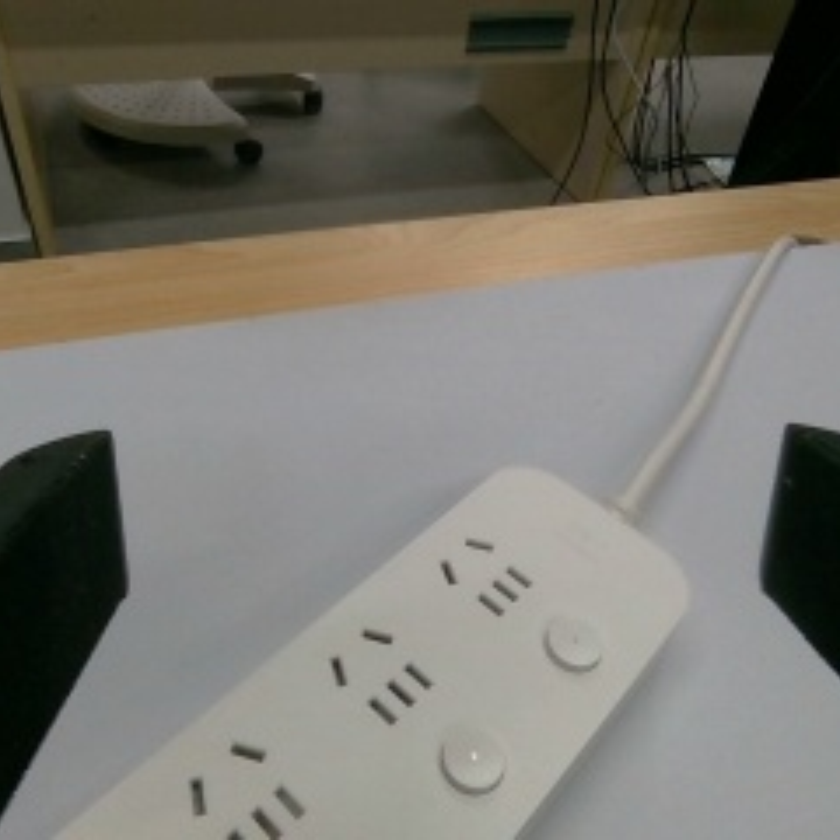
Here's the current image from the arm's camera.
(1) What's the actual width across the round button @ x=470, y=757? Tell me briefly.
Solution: 0.014 meters wide.
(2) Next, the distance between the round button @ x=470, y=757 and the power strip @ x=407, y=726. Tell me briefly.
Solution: Estimated: 0.016 meters.
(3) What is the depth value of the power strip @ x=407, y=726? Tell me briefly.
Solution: The camera is 0.176 meters from the power strip @ x=407, y=726.
